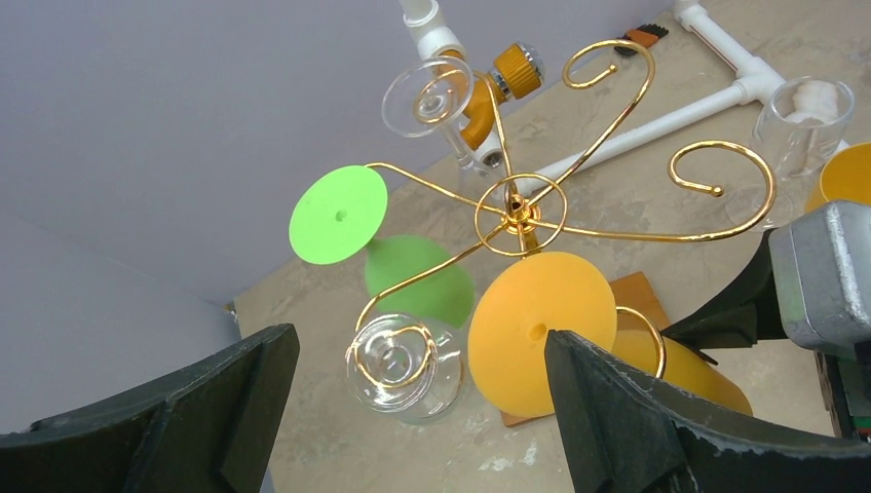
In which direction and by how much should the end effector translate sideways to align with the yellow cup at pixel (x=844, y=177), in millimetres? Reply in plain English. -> The left/right gap between the gripper fingers and the yellow cup at pixel (x=844, y=177) measures 356 millimetres right.
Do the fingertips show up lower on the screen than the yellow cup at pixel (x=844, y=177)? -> Yes.
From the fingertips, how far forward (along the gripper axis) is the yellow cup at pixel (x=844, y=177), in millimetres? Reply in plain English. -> Measured along the approach axis, the fingertips are short of the yellow cup at pixel (x=844, y=177) by 217 millimetres.
